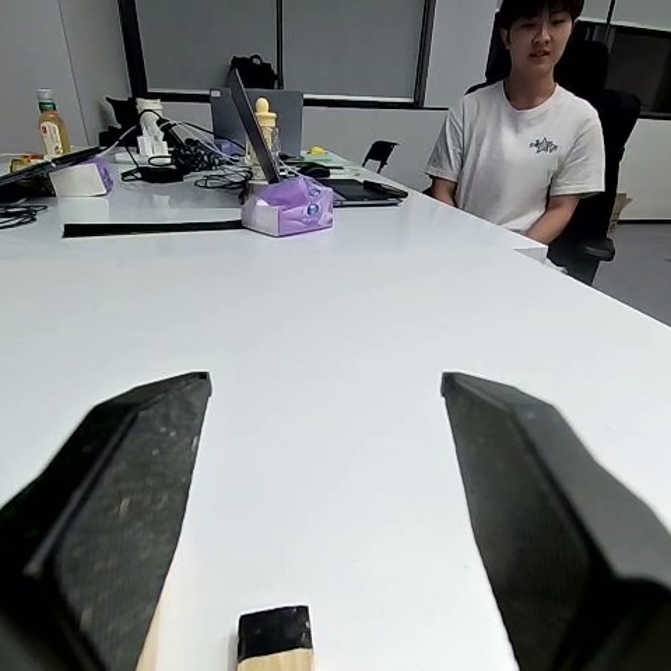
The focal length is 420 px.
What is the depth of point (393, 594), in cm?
16.3
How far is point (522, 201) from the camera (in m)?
1.031
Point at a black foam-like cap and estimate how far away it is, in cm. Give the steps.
Pixel: (283, 629)
Edge pixels: (239, 639), (309, 626)
Size in pixels = √((309 − 239)² + (639 − 626)²) = 71 px
Actual size ≈ 2.4 cm
Distance from the camera = focal length × actual size / size in pixels = 420 × 2.4 / 71 = 14.2 cm
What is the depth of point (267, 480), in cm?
21.2
